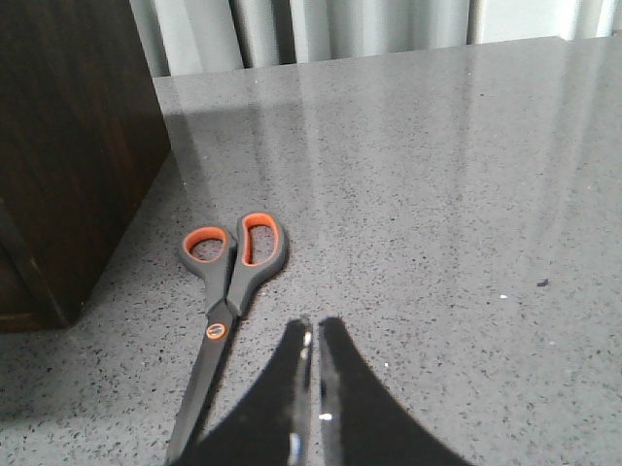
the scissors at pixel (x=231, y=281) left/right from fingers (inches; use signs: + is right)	-2.0
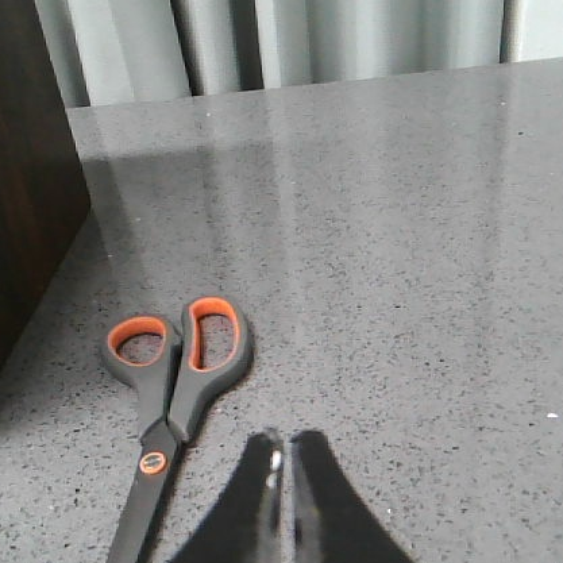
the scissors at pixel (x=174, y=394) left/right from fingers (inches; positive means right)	-1.9
